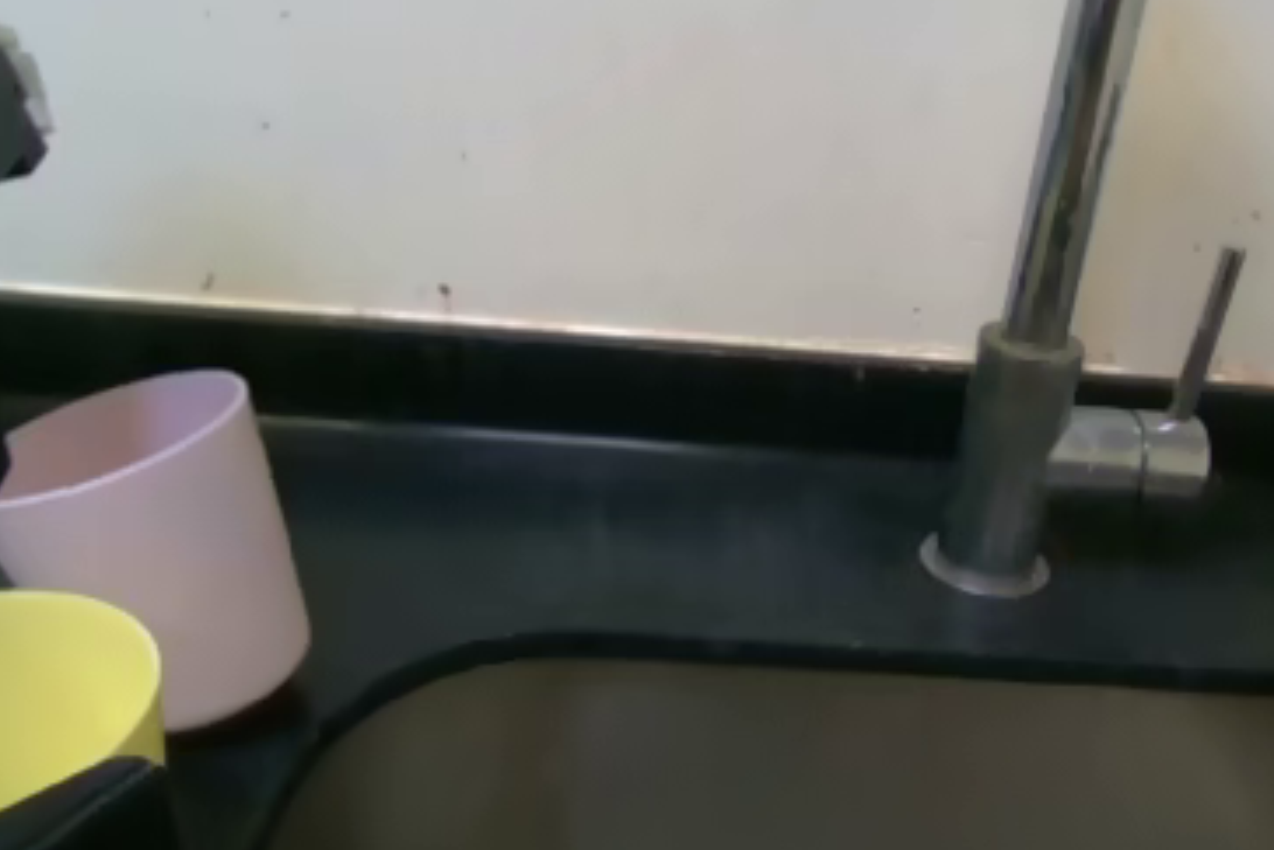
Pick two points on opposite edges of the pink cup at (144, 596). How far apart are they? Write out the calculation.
Physical size ≈ 9.7 cm
Edges: (85, 401), (184, 729)
Size in pixels = √((184 − 85)² + (729 − 401)²) = 343 px
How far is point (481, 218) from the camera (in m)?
0.48
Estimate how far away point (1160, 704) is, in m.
0.40
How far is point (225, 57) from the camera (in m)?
0.45
